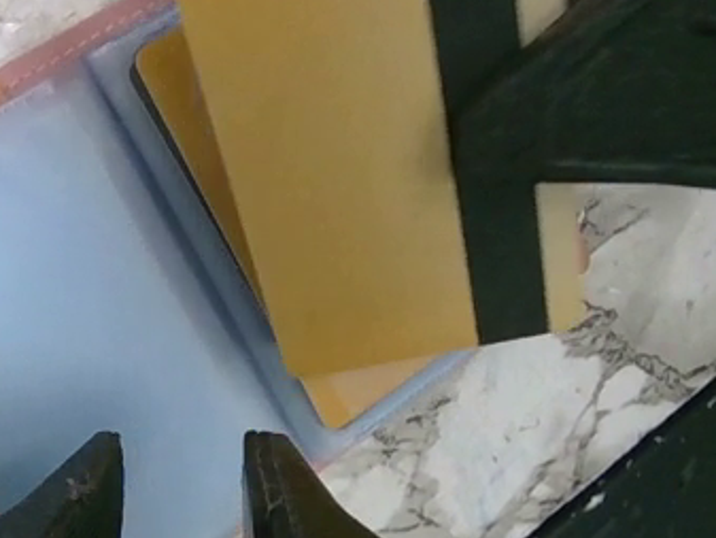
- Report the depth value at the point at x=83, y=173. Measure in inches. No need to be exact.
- 6 inches.
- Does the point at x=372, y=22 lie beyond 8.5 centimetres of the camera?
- Yes
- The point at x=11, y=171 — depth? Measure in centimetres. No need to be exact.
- The camera is 15 centimetres from the point at x=11, y=171.
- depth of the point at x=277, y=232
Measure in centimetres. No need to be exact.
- 15 centimetres.
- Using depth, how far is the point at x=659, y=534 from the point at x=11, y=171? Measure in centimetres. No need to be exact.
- Somewhere around 20 centimetres.
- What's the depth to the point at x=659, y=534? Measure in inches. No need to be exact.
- It's 10 inches away.
